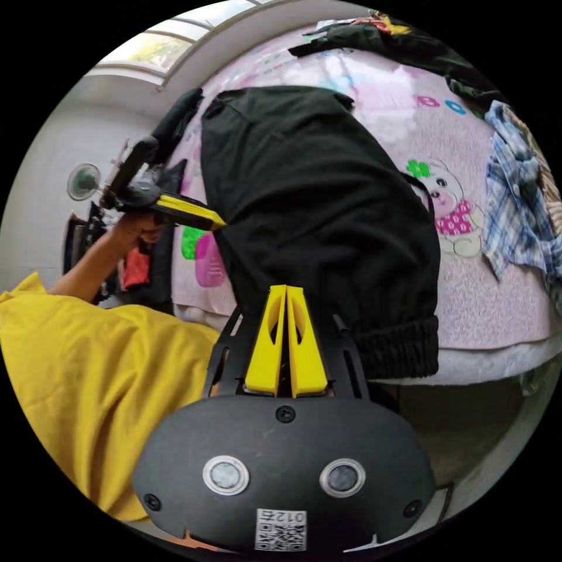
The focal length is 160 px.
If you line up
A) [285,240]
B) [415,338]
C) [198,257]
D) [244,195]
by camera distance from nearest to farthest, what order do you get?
[415,338] < [285,240] < [244,195] < [198,257]

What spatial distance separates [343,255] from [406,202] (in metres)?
0.086

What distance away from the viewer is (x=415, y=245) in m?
0.119

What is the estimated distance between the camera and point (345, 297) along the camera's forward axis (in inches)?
6.04

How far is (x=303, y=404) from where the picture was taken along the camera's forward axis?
0.150 feet

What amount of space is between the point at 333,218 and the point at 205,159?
0.440 meters

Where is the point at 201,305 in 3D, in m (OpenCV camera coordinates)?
(-0.186, 0.045, 0.350)

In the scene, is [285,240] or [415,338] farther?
[285,240]

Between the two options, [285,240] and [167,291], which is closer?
[285,240]

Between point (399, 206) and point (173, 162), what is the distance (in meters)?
0.999

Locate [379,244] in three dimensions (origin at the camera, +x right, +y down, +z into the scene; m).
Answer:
(0.090, -0.038, 0.133)

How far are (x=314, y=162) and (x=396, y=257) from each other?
0.148 m

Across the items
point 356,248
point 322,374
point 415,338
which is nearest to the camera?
point 322,374

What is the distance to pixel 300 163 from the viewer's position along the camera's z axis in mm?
182

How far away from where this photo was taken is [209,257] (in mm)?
331

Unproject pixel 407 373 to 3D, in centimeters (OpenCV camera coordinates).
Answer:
(11.4, 7.9, 11.1)

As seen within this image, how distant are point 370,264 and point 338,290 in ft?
0.131

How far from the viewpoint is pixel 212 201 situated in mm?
309

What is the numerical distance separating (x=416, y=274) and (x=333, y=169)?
0.462 ft

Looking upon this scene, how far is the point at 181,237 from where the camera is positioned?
39.7cm

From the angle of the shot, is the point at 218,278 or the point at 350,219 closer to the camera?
the point at 350,219

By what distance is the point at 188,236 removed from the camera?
38.4 cm

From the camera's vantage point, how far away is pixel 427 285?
4.23 inches
